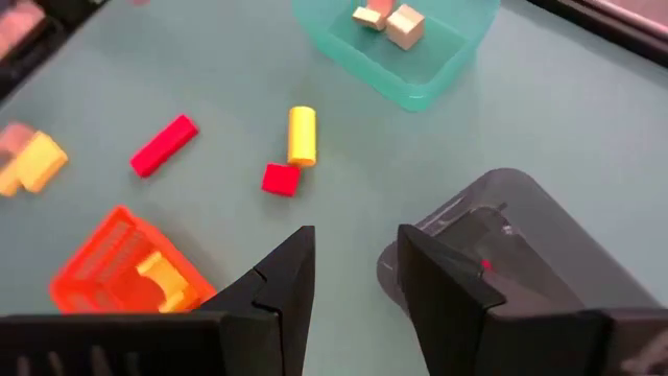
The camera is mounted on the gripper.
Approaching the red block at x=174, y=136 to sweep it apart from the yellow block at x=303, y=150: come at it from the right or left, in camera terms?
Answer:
right
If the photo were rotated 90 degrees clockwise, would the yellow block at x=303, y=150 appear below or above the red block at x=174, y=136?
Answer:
below
